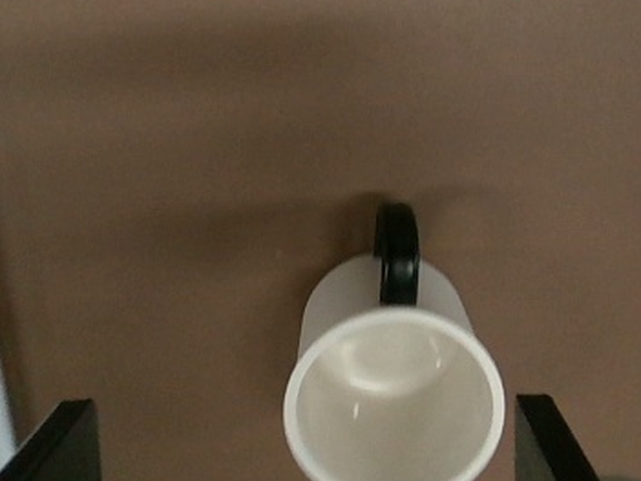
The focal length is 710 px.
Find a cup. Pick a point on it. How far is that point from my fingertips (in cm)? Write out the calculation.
Where the fingertips would meet: at (306, 408), depth ≈ 16.4 cm
Cup: at (395, 408), depth ≈ 38.2 cm
Forward = object depth - fingertip depth = 38.2 - 16.4 = 21.8 cm
Right of the fingertips ≈ 3.3 cm
Down from the fingertips ≈ 8.0 cm
Straight-line distance = √(forward² + right² + down²) = √(21.8² + 3.3² + 8.0²) = 23.5 cm
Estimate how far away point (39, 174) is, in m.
0.363
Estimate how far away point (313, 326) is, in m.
0.323
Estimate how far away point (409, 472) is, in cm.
33.1
